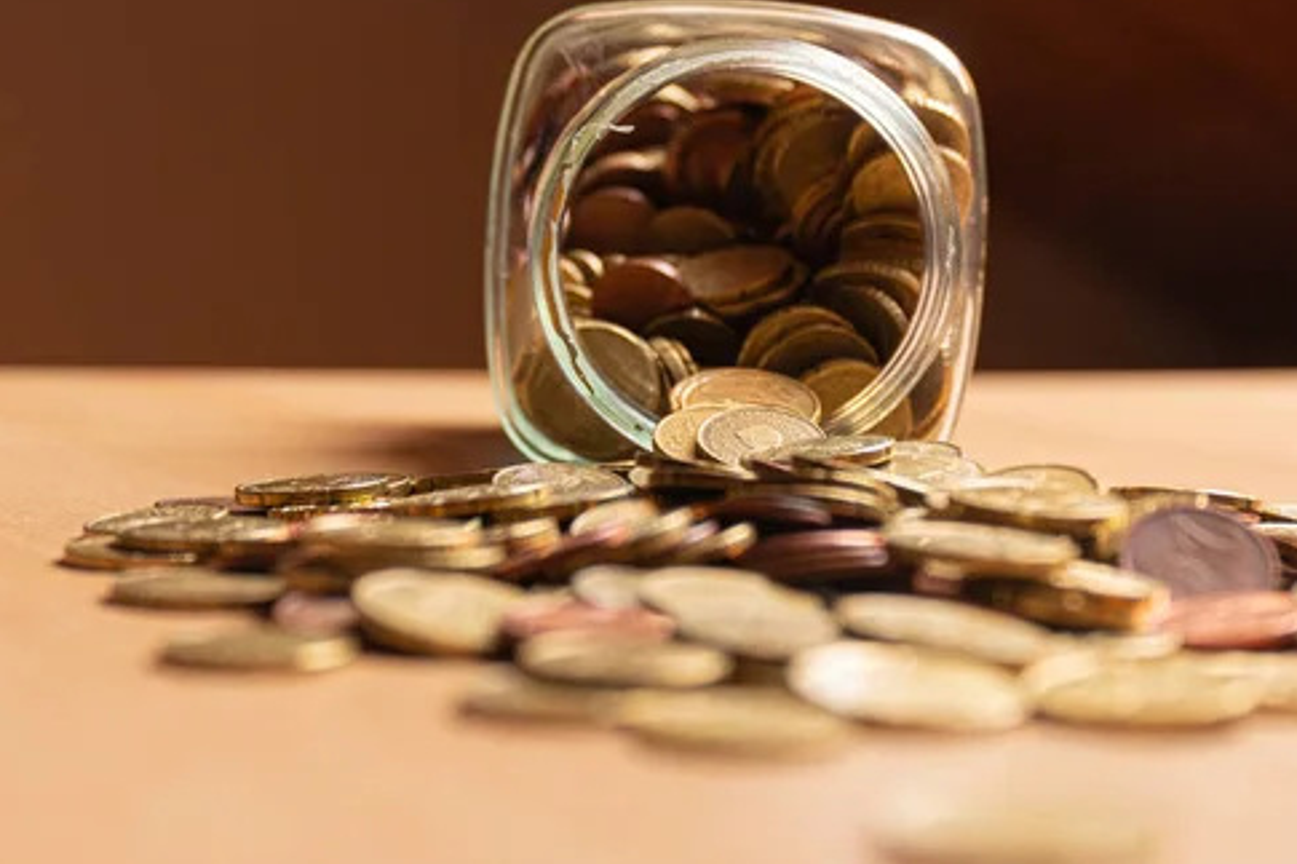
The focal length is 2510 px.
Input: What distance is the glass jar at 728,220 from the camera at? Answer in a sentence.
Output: The glass jar at 728,220 appears at a camera distance of 0.379 m.
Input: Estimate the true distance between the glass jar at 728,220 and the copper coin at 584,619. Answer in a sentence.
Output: A straight line from the glass jar at 728,220 to the copper coin at 584,619 would be 0.137 m long.
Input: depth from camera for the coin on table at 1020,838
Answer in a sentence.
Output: Looking through the camera, the coin on table at 1020,838 is about 0.212 m away.
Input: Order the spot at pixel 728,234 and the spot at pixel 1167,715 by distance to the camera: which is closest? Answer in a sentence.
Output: Of the spot at pixel 728,234 and the spot at pixel 1167,715, nearest the camera position is the spot at pixel 1167,715.
